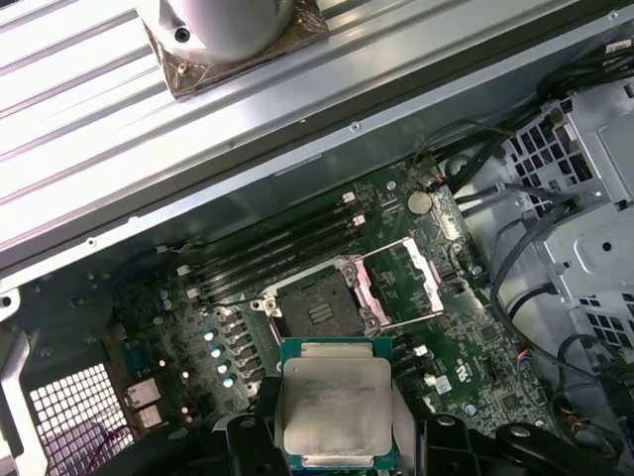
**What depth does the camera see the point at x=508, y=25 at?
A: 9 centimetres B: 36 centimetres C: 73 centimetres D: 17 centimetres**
B

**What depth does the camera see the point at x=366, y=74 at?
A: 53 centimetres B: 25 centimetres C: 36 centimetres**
C

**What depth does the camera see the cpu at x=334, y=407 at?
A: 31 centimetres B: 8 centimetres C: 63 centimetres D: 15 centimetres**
D

